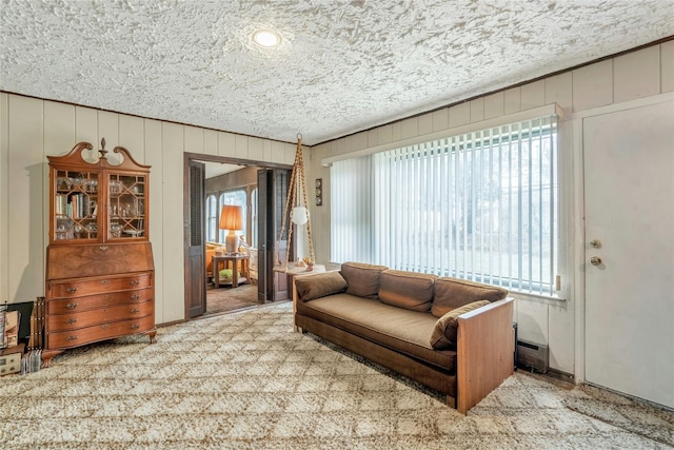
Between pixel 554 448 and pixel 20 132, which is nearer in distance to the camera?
pixel 554 448

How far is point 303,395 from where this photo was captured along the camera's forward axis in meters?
2.44

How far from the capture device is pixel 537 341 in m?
2.85

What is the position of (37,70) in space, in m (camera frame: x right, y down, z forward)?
(-2.47, -1.27, 2.68)

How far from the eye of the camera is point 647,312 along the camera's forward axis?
2.33 metres

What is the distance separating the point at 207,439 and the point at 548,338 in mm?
2738

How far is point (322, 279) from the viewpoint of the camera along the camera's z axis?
12.4 ft

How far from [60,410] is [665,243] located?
14.3 ft

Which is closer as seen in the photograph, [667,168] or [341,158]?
[667,168]

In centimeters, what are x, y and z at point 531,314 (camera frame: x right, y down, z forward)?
(173, 80, 289)

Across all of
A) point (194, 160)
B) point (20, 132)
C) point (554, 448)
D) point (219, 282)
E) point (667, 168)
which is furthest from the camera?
point (219, 282)

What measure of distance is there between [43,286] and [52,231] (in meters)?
0.66

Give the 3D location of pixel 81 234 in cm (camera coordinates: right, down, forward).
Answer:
(-263, 10, 335)

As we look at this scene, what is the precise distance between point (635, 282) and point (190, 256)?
465 cm

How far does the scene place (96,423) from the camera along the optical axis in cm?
211

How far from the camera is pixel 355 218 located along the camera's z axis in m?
4.71

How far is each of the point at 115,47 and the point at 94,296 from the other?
224cm

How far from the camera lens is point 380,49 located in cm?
238

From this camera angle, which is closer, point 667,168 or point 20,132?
point 667,168

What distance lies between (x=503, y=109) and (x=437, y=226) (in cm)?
131

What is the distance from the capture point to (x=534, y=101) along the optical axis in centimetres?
288

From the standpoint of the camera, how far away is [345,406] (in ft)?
7.56

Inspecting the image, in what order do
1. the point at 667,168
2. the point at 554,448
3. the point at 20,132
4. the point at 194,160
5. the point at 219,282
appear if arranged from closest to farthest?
the point at 554,448 → the point at 667,168 → the point at 20,132 → the point at 194,160 → the point at 219,282
